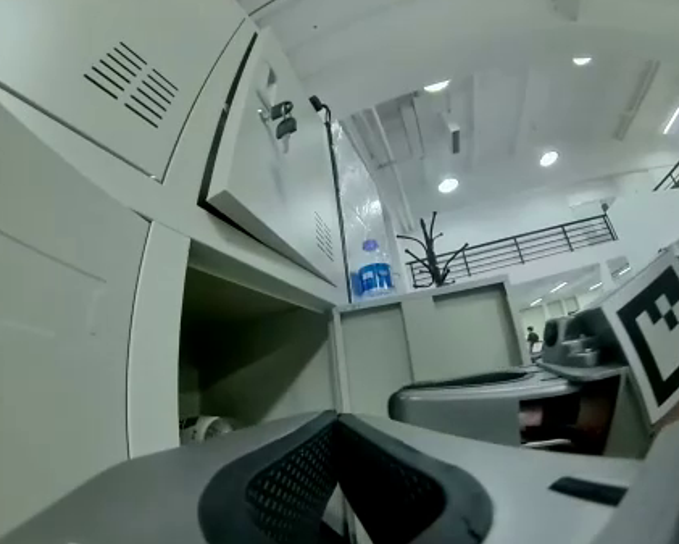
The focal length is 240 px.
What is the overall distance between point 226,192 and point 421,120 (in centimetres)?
464.4

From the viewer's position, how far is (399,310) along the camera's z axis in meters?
0.336

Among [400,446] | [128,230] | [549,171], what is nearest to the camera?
[400,446]

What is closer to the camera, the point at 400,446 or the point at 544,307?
the point at 400,446

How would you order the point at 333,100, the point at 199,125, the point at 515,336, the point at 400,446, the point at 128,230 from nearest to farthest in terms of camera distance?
the point at 400,446 < the point at 128,230 < the point at 199,125 < the point at 515,336 < the point at 333,100

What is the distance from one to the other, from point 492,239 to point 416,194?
2.092 metres

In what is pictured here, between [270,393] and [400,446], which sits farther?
[270,393]

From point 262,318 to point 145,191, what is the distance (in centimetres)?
38.1

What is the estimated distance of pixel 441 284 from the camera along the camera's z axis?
3.905 ft

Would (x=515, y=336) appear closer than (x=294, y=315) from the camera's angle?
Yes

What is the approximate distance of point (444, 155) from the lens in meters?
4.335

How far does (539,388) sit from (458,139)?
485.5 cm

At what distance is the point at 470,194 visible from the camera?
207.55 inches

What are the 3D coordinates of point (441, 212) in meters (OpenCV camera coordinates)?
(2.513, -1.506, 5.748)

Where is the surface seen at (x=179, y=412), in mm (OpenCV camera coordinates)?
(-359, 309, 437)

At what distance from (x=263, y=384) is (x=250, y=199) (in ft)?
1.223

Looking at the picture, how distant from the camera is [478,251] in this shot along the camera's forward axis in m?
5.383

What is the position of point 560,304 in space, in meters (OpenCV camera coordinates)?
(5.343, 0.695, 4.666)

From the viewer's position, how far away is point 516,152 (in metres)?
4.203

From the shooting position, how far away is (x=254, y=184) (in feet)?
0.667

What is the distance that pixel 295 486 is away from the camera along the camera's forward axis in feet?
0.209

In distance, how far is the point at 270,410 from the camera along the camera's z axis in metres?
0.407

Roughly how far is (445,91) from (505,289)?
4.535 m
